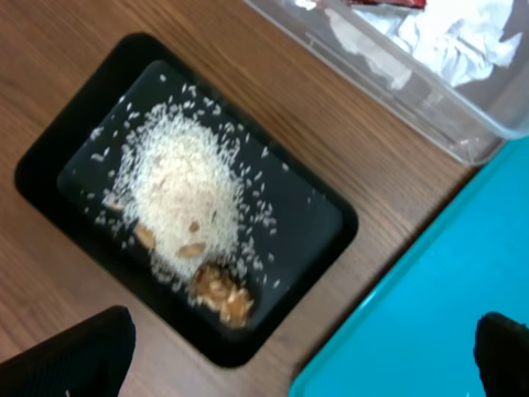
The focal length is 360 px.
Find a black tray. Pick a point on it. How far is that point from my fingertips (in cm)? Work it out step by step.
Where the fingertips would meet: at (303, 326), depth ~ 9.5 cm
Black tray: at (58, 172), depth ~ 35.3 cm
Forward = object depth - fingertip depth = 35.3 - 9.5 = 25.8 cm
Right of the fingertips ~ -24.6 cm
Down from the fingertips ~ -6.1 cm
Total distance = sqrt(forward**2 + right**2 + down**2) = sqrt(25.8**2 + (-24.6)**2 + (-6.1)**2) = 36.2 cm
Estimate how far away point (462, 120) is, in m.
0.34
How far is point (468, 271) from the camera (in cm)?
34.5
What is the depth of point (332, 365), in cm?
34.8
